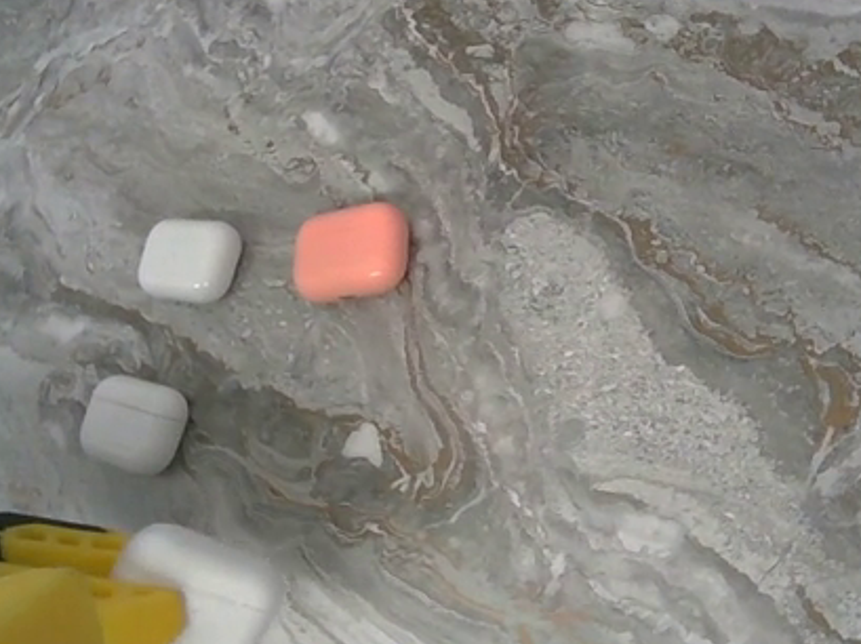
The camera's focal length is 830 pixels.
Is the small white case located at <190, 257> still farther away than 180 millimetres along the line the tool tip is pointing?
yes

Does reaching the small white case located at <190, 257> mean moving the hand left or right?
left

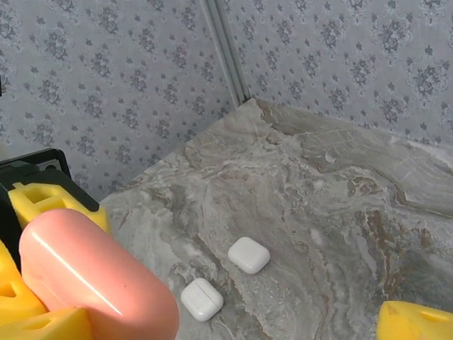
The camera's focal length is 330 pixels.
Does reaching the pink case located at <75, 266> mean moving the hand left or right?
left

